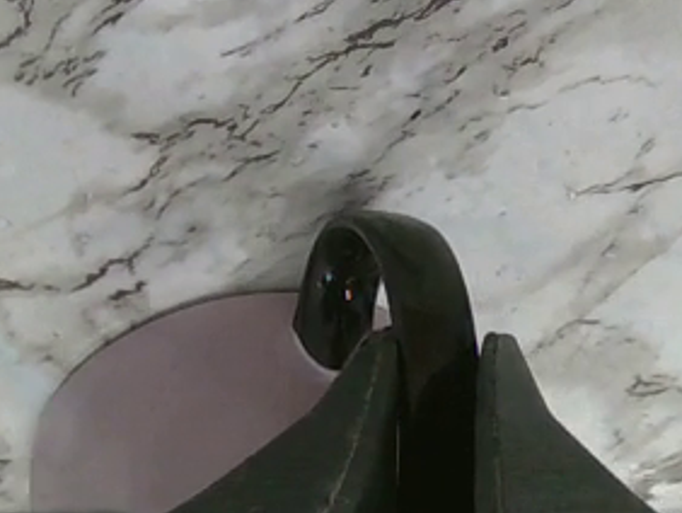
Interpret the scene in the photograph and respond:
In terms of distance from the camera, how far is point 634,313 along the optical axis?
8.55 inches

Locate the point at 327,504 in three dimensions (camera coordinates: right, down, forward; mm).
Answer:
(-1, 22, 84)

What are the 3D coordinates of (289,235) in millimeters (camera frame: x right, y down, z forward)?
(-9, -4, 181)

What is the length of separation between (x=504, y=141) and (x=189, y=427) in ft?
0.283

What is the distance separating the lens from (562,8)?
0.161 m

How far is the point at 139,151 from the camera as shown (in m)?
0.162

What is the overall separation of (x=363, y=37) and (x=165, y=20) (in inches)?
1.23

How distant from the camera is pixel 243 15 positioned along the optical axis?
15.0 centimetres

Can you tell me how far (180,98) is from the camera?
0.157 metres

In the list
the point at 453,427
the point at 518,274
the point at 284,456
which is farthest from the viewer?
the point at 518,274

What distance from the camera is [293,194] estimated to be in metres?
0.174

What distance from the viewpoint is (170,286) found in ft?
0.598

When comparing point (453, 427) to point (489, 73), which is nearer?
point (453, 427)

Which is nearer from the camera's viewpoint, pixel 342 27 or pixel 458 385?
pixel 458 385

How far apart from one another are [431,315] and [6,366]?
0.093 m

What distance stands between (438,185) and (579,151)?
0.029m

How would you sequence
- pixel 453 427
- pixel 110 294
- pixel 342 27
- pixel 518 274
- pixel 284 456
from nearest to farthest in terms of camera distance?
pixel 284 456
pixel 453 427
pixel 342 27
pixel 110 294
pixel 518 274

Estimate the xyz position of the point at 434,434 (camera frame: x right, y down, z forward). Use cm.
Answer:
(1.2, 2.3, 12.3)

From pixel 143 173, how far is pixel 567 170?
3.14 inches

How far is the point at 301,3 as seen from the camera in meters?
0.151

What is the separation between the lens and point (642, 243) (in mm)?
203

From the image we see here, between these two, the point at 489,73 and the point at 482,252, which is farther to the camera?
the point at 482,252
